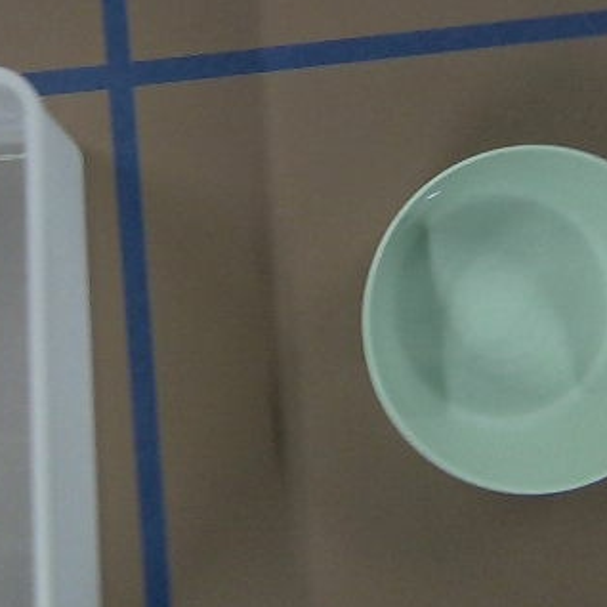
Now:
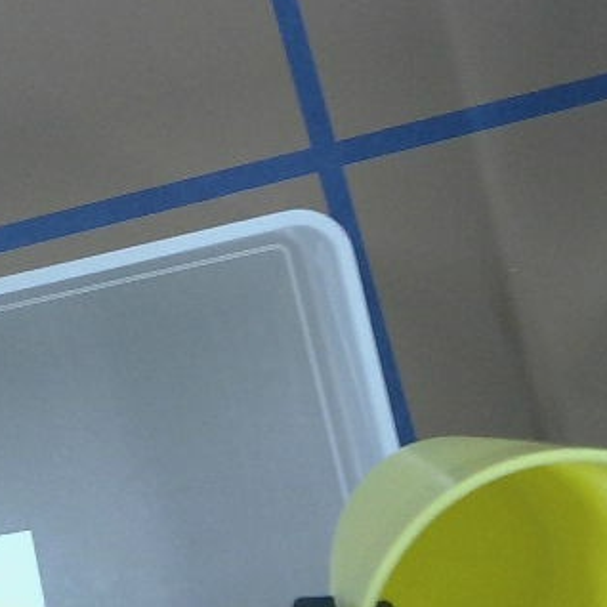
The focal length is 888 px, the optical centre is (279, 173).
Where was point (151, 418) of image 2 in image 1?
out of view
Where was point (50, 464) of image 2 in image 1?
out of view
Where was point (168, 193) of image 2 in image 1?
out of view
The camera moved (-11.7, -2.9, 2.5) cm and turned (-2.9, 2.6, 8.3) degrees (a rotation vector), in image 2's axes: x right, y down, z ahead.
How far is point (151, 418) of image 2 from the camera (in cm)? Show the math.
In image 1: out of view, so can't triangulate
Depth by eye ≈ 32.4 cm
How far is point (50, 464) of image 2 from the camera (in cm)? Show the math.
In image 1: out of view, so can't triangulate
Depth by eye ≈ 32.3 cm
